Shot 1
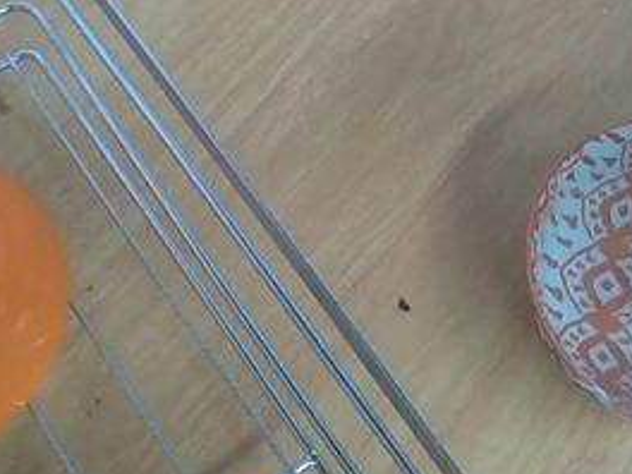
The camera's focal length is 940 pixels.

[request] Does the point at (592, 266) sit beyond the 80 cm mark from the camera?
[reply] no
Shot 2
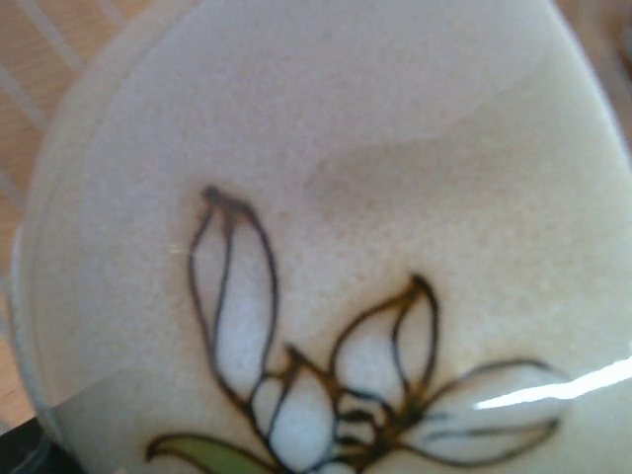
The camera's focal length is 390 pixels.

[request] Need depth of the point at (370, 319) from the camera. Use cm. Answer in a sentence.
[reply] The camera is separated from the point at (370, 319) by 27.0 cm.
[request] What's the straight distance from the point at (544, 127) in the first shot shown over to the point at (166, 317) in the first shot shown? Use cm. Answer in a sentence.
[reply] The distance of the point at (544, 127) in the first shot shown from the point at (166, 317) in the first shot shown is about 17.8 cm.
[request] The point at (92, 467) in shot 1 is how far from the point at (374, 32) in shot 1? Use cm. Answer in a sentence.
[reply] distance from the point at (374, 32) in shot 1 to the point at (92, 467) in shot 1 is roughly 21.5 cm
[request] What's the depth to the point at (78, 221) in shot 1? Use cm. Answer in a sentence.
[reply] The point at (78, 221) in shot 1 has a depth from the camera of 36.9 cm.
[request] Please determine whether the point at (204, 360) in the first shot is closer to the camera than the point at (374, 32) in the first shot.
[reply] yes
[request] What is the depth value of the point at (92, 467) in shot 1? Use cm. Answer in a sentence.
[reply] The depth at the point at (92, 467) in shot 1 is 33.7 cm.
